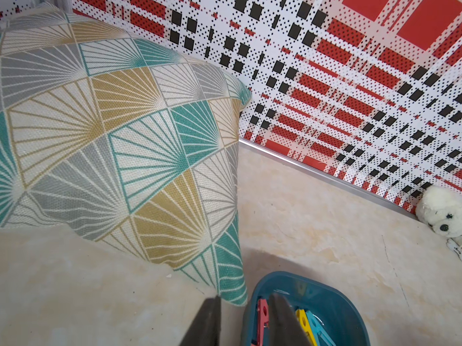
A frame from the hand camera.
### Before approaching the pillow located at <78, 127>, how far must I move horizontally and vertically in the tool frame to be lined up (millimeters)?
Shift 150 millimeters left and 37 millimeters up.

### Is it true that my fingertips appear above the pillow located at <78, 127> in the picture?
No.

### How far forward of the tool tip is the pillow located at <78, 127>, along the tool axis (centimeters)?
14.1 centimeters along the approach axis.

